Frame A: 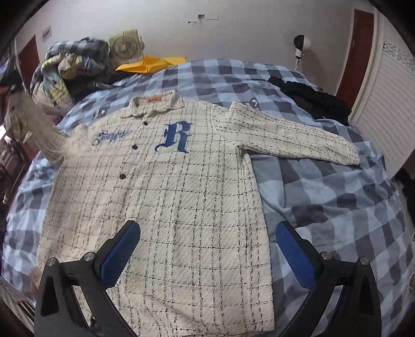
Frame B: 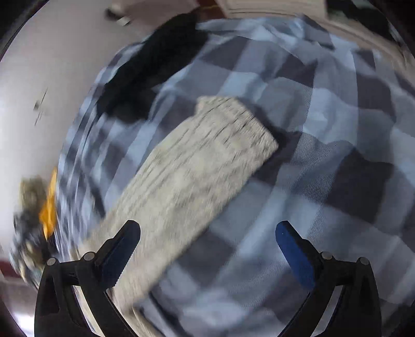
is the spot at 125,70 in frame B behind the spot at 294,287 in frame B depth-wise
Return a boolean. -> true
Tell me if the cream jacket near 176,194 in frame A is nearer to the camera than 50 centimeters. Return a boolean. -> true
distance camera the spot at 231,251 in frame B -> 18.1 centimeters.
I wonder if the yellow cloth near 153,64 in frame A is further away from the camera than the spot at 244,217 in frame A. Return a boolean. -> true
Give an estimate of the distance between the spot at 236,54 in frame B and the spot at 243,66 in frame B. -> Around 3.7 centimeters, point to point.
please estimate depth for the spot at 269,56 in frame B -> About 17.3 centimeters from the camera.
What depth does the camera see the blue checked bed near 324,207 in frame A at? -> Close to 30.3 centimeters.
